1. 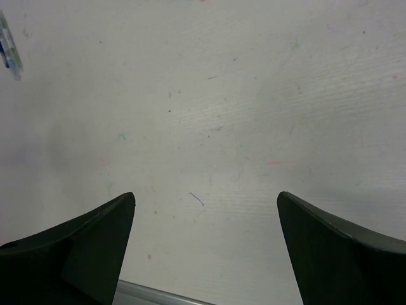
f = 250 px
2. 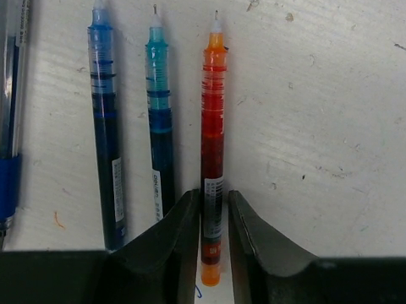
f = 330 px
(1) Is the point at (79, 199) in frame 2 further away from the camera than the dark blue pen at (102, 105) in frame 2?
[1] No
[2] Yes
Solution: [2]
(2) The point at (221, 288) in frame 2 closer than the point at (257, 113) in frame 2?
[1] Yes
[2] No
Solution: [2]
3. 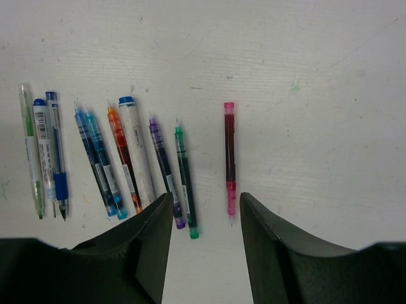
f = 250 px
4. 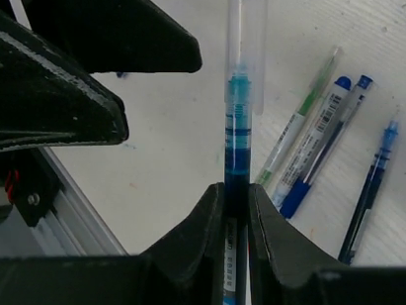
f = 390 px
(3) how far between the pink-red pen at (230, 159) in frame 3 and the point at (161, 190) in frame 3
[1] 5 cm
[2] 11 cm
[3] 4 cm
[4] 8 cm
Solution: [4]
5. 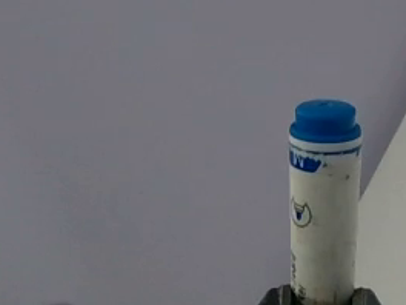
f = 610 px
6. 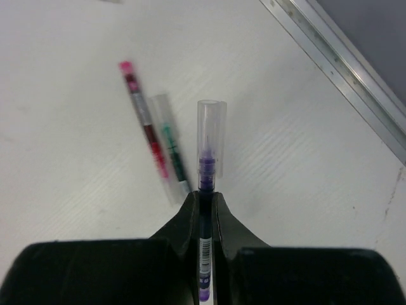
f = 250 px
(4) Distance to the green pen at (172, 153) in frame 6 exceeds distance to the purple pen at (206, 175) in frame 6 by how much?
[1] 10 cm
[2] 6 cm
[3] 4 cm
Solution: [1]
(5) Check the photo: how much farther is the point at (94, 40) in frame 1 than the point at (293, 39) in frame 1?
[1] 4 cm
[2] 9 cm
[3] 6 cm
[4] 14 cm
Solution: [4]
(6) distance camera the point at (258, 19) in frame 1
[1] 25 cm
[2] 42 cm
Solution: [1]
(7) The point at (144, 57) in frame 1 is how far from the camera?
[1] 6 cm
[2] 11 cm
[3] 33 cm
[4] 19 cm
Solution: [3]
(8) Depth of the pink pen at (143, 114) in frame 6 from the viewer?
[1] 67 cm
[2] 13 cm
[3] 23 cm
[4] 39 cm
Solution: [3]
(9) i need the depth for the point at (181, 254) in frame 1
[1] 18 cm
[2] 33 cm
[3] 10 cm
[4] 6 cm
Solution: [2]
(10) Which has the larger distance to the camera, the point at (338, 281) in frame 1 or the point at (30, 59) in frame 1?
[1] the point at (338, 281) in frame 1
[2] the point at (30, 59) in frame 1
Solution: [2]
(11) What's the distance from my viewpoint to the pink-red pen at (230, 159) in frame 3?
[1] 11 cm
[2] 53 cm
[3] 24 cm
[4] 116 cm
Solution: [3]
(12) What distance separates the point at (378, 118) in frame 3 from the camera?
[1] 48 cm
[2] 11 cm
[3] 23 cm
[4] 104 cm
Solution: [3]
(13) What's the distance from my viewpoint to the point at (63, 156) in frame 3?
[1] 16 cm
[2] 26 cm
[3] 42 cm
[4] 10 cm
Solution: [2]
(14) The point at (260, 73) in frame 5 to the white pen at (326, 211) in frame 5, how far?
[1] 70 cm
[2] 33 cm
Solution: [1]
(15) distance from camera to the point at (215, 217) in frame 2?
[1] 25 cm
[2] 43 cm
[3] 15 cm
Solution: [3]
